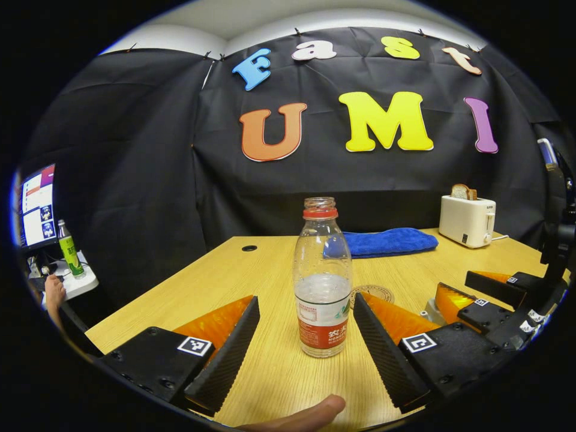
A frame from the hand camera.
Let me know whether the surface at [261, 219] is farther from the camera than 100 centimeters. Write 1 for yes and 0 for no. 0
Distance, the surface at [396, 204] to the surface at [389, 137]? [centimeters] It comes to 27.9 centimeters.
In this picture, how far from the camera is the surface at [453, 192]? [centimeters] 45.8 centimeters from the camera.
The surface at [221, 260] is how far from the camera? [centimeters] 50.8 centimeters or so.
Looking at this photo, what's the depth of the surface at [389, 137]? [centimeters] 54.7 centimeters from the camera.
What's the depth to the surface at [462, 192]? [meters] Maybe 0.414 meters.
